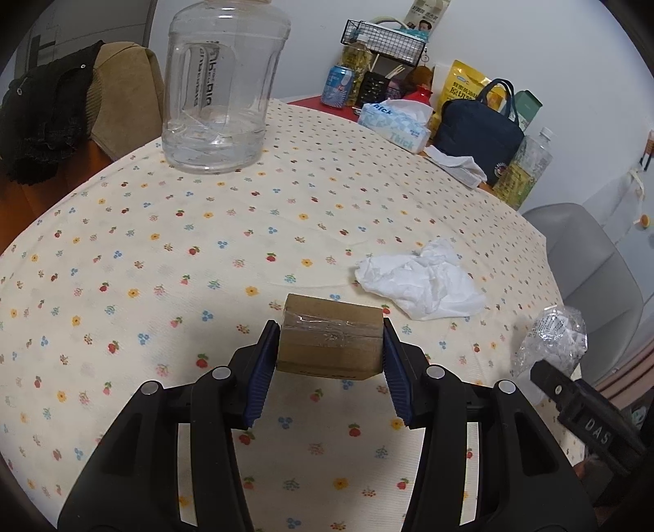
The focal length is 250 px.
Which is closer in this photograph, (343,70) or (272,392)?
(272,392)

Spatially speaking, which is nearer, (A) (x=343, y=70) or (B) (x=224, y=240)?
(B) (x=224, y=240)

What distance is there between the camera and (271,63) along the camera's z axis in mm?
187

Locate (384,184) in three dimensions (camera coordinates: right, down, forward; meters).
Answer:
(0.074, -0.100, 0.307)

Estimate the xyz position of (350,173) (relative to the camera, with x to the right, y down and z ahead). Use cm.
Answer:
(2.9, -11.1, 30.0)

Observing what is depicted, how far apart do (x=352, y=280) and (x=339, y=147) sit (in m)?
0.252

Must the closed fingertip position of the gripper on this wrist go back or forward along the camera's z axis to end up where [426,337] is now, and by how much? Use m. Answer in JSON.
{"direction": "forward", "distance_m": 0.037}

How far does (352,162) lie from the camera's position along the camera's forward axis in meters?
0.327

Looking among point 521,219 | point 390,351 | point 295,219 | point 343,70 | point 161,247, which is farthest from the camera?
point 343,70

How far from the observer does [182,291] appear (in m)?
0.138

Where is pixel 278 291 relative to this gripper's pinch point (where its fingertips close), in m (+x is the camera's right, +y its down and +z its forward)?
(-0.031, -0.015, 0.029)

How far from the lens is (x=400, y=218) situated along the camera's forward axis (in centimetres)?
26.5

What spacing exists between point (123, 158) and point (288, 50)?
87.7cm

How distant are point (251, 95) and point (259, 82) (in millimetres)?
15

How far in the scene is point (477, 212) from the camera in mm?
362

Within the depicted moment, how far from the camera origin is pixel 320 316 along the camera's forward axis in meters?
0.106

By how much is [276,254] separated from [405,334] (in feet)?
0.355

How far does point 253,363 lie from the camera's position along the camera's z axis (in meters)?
0.085

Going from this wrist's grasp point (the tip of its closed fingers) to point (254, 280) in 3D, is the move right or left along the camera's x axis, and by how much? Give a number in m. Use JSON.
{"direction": "left", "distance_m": 0.047}

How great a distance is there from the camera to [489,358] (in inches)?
6.65

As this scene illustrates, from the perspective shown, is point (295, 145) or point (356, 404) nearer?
point (356, 404)

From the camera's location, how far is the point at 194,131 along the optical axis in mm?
197

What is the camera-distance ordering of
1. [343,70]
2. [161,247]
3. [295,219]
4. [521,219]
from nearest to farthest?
[161,247] → [295,219] → [521,219] → [343,70]

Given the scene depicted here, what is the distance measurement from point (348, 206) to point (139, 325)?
21.1 centimetres

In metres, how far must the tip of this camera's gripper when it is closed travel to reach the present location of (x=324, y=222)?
0.114

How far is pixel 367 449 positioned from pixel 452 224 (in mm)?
284

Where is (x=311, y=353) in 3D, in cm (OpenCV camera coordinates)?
(-0.6, 3.8, 9.9)
